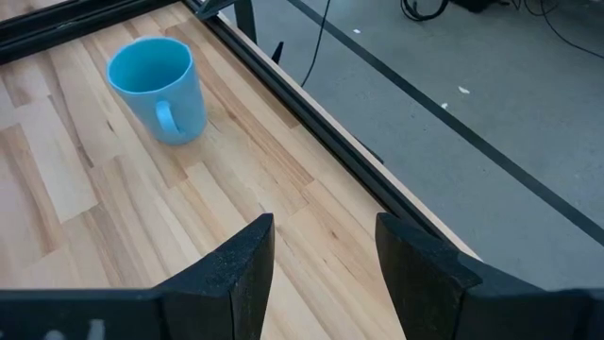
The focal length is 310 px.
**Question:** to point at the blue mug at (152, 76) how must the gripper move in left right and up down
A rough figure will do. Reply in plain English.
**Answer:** Move 193 mm to the left and 34 mm up.

